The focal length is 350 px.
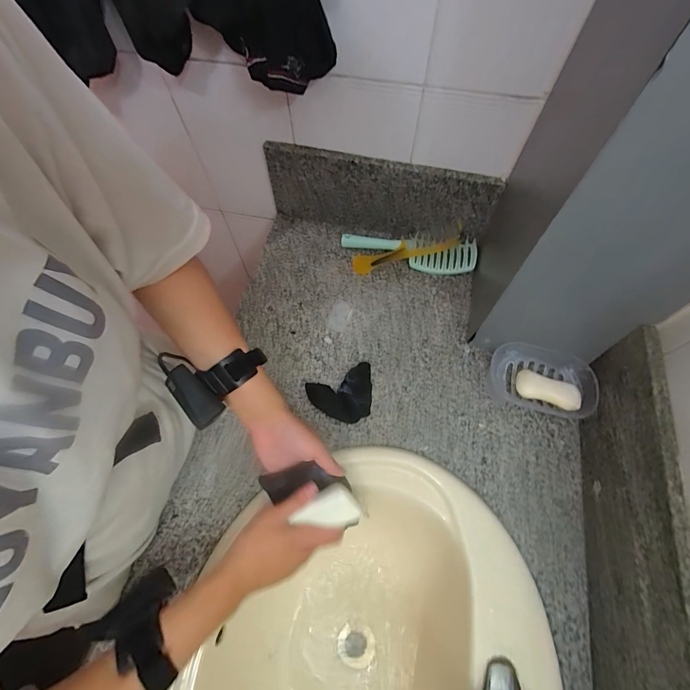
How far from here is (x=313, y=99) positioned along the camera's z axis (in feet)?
1.69

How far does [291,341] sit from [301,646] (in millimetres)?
468

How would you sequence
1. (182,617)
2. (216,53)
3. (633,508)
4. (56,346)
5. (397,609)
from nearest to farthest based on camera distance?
1. (56,346)
2. (182,617)
3. (633,508)
4. (216,53)
5. (397,609)

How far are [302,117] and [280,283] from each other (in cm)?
26.9

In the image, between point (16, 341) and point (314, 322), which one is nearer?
point (16, 341)

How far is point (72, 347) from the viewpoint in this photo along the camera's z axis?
0.747ft

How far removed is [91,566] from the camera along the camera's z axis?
34.2 cm

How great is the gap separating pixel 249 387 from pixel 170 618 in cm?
22.5

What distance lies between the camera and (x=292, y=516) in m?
0.41

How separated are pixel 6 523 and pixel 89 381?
0.09 m

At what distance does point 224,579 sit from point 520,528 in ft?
1.27

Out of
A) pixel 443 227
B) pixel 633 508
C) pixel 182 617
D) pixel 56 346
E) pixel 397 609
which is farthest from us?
pixel 443 227

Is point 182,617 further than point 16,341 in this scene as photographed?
Yes

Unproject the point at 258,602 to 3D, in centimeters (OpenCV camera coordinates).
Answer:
(-13.5, 40.3, 54.7)

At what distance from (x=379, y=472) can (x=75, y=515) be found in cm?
35.4

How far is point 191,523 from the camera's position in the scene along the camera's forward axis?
48.1 centimetres

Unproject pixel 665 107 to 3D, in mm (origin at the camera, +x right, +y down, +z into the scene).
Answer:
(224, -166, 244)

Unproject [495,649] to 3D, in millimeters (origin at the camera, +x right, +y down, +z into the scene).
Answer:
(178, 361, 415)

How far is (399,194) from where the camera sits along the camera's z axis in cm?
62.2

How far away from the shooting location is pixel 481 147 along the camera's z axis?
1.821 feet

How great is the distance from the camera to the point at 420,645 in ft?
1.66

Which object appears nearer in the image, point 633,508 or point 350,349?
point 633,508

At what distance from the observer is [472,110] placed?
500 millimetres
